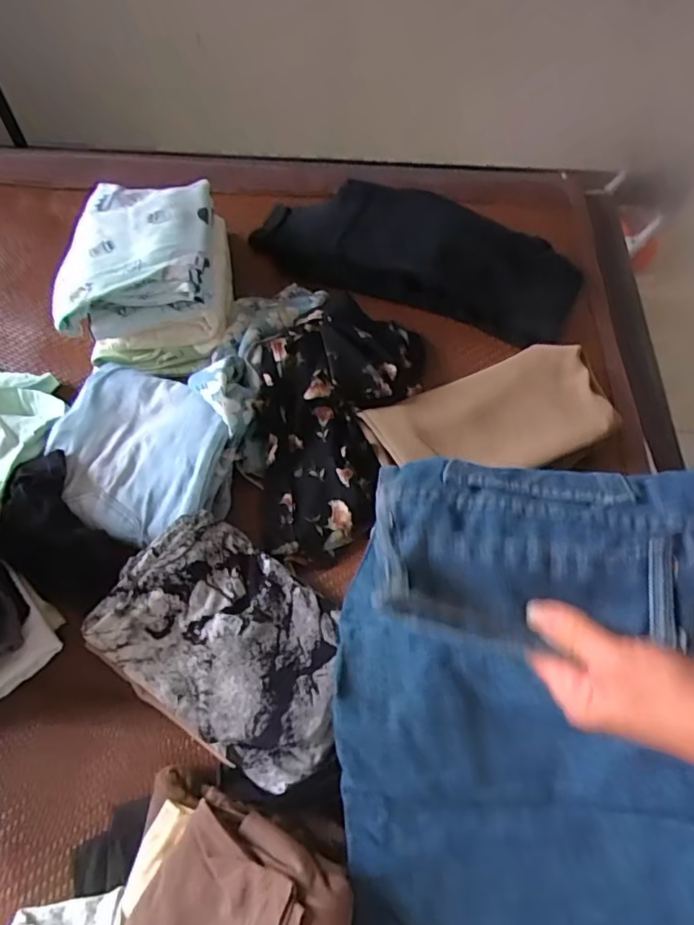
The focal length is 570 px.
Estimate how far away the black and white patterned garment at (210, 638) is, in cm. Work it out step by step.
Edge pixels: (119, 575), (333, 747)
True span ≈ 26.2 cm
Span in pixels = √((333 - 119)² + (747 - 575)²) = 275 px
Depth = focal length × true span / span in pixels = 570 × 26.2 / 275 = 54.3 cm
